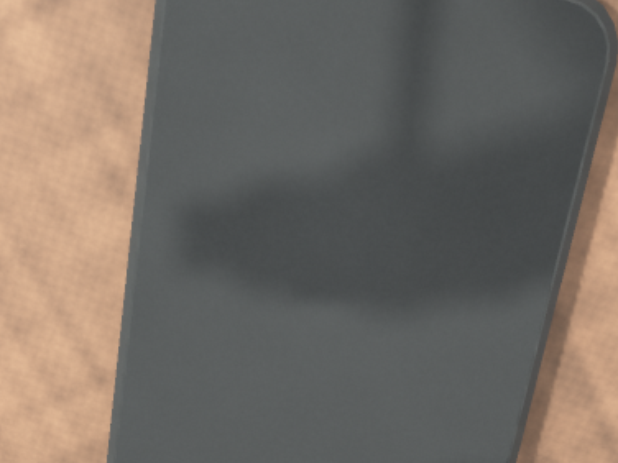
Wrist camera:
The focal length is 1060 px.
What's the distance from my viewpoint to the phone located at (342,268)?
0.169 meters

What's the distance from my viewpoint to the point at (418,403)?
0.175 meters

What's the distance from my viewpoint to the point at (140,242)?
0.172 meters

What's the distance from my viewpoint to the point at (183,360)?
0.178 meters

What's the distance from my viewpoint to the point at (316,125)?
0.162 meters

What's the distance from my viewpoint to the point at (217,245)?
0.170 meters

